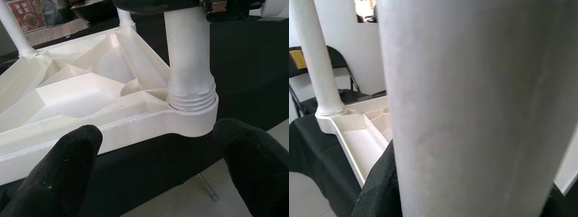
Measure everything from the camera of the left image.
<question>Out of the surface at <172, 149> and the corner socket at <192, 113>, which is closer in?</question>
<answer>The corner socket at <192, 113>.</answer>
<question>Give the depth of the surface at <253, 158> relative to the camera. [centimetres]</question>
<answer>~7.1 centimetres.</answer>
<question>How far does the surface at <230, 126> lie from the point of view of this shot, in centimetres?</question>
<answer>~9.0 centimetres.</answer>
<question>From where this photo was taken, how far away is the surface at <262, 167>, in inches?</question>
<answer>~2.6 inches.</answer>
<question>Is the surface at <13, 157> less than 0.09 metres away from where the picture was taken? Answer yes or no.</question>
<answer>No.</answer>
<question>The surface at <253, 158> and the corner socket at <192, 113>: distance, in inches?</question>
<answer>~3.8 inches.</answer>
